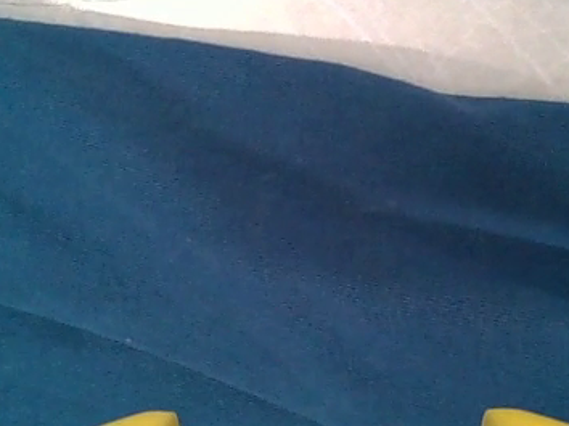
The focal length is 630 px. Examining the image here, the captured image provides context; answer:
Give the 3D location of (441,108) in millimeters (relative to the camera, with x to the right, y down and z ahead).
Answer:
(34, -23, 134)

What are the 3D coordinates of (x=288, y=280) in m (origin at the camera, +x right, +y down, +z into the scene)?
(0.001, 0.016, 0.151)

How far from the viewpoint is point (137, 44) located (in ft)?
0.510

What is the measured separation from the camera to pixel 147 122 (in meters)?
0.153

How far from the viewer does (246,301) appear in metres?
0.154

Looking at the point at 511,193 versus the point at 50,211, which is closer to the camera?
the point at 511,193

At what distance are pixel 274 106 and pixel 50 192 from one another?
0.063 metres

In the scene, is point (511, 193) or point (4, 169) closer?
point (511, 193)

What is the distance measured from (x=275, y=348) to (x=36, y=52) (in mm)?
95

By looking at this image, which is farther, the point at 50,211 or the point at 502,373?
the point at 50,211

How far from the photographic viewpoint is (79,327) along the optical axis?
6.60 inches

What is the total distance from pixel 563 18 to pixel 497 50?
0.048ft

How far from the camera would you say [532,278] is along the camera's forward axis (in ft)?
0.443

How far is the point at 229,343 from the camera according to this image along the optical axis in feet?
0.514

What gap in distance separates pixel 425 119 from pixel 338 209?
0.029m

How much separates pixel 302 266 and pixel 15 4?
103mm

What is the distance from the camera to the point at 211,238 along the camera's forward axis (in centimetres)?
15.5

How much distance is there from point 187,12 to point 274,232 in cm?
5.8

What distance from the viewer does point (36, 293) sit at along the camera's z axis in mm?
171

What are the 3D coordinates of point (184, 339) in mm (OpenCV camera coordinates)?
(-25, 32, 160)

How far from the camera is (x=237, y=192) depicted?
0.498ft
